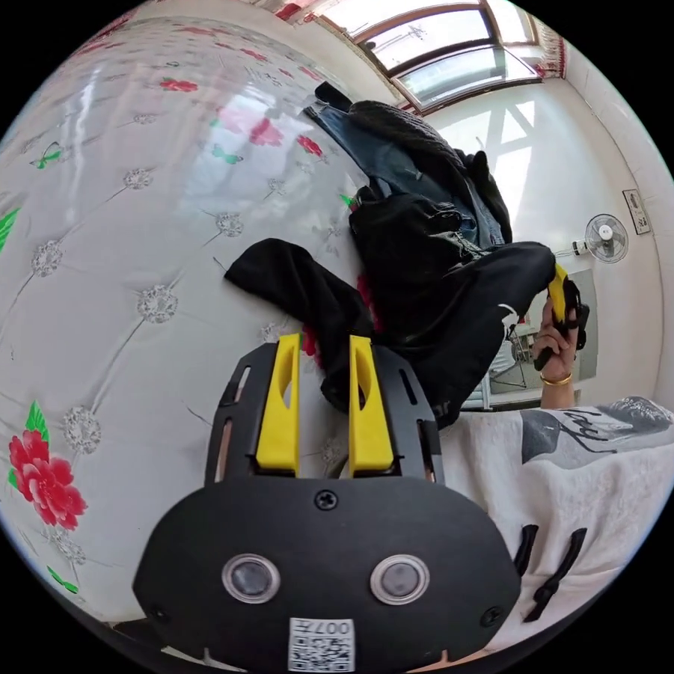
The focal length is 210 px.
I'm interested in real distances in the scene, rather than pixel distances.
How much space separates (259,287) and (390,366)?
0.491 ft

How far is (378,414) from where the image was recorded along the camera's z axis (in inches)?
2.99

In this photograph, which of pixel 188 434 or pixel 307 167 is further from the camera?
pixel 307 167

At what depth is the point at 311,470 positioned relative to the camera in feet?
0.633

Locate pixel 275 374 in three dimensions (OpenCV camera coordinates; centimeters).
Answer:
(-2.8, 1.7, 9.1)

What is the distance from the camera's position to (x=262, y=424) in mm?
70

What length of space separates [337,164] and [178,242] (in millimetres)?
466

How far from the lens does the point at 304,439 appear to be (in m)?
0.199

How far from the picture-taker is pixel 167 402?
0.380 feet

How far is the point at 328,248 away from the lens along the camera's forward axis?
298mm

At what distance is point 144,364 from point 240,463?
11.9 cm

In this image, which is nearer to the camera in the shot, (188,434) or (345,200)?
(188,434)

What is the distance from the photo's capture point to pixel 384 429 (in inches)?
2.78

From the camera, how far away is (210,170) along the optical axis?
172mm

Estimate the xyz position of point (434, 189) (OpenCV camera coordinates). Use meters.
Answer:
(0.319, -0.477, 0.543)

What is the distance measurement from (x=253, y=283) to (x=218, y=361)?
8.1cm

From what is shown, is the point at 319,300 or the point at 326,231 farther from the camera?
the point at 326,231

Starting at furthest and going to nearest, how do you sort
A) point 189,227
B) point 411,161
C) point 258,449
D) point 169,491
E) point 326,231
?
1. point 411,161
2. point 326,231
3. point 189,227
4. point 169,491
5. point 258,449

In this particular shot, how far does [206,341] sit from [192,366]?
0.023 meters

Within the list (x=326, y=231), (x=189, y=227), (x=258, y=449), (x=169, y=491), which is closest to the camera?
(x=258, y=449)

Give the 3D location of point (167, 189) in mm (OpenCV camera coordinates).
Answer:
(-166, -146, 134)

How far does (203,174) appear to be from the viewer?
16.5 centimetres

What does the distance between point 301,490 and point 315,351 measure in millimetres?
192
